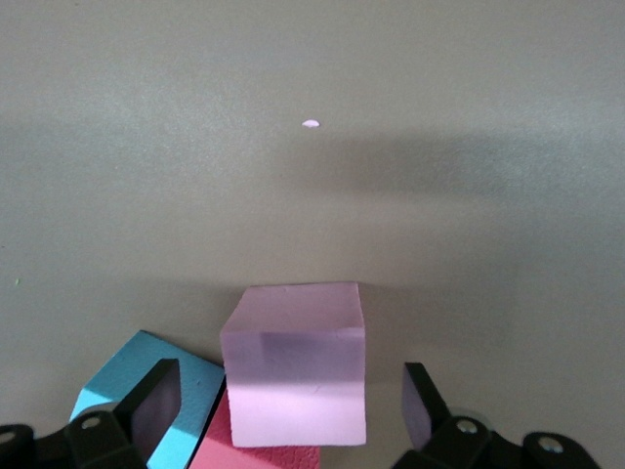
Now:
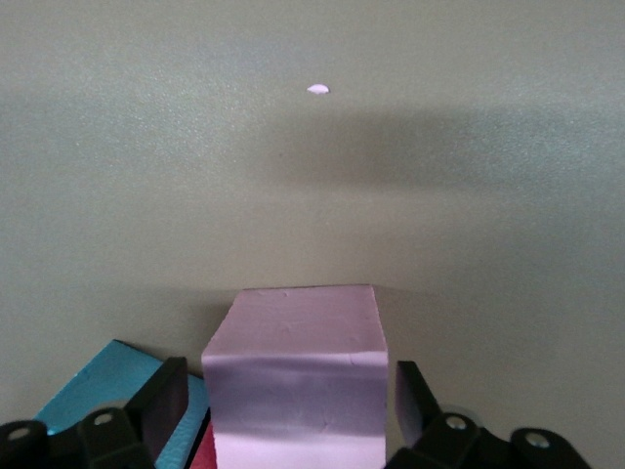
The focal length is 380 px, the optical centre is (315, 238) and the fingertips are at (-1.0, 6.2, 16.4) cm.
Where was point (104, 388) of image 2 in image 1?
[135, 371]
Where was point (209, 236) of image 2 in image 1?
[222, 242]
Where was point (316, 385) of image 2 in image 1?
[309, 355]
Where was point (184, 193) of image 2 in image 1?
[202, 207]
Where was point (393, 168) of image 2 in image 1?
[371, 186]
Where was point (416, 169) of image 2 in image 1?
[390, 187]
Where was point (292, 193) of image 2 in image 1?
[290, 207]
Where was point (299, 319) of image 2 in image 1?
[296, 307]
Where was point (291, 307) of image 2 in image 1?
[290, 298]
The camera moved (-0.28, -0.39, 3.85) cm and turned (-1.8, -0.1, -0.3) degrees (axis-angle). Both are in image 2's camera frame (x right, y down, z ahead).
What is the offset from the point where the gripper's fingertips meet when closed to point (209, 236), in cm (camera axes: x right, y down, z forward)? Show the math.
Same point in image 1: (222, 242)
Lens distortion: small
Without the rotation = (222, 242) rotated by (1.8, 0.1, 0.3) degrees = (223, 230)
Shift in x = 223 - 209 = 14 px
Pixels from centre = 223 - 315 = -92 px
Depth = (focal length × move right - pixels from centre × move ahead) / shift = (380 × (-0.28) - (-92) × 3.85) / 14 = (-106.4 - (-354.2)) / 14 = 247.8 / 14 = 17.7 cm
Right of the camera = (x - centre x) × depth / focal length = (209 - 315) × 17.7 / 380 = -4.9 cm
Down from the camera = (y - centre y) × depth / focal length = (236 - 238) × 17.7 / 380 = -0.1 cm
Offset = (right, down, depth) - fingertips = (-4.9, -0.1, 17.7) - (-1.0, 6.2, 16.4) = (-3.9, -6.3, 1.3) cm
If I closed now, would that point be between the fingertips? no
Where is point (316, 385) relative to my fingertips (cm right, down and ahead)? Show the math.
Same point in image 1: (309, 355)
Lens distortion: small
Without the rotation = (309, 355) rotated by (1.8, 0.1, 0.3) degrees = (309, 342)
Shift in y = 342 - 385 = -43 px
Pixels from centre = 342 - 238 = 104 px
Depth = (focal length × move down - pixels from centre × move ahead) / shift = (380 × (-0.39) - 104 × 3.85) / (-43) = (-148.2 - 400.4) / (-43) = -548.6 / (-43) = 12.8 cm
Right of the camera = (x - centre x) × depth / focal length = (316 - 315) × 12.8 / 380 = 0.0 cm
Down from the camera = (y - centre y) × depth / focal length = (385 - 238) × 12.8 / 380 = 5.0 cm
Offset = (right, down, depth) - fingertips = (0.0, 5.0, 12.8) - (-1.0, 6.2, 16.4) = (1.0, -1.2, -3.6) cm
If I closed now, would that point be between the fingertips? maybe
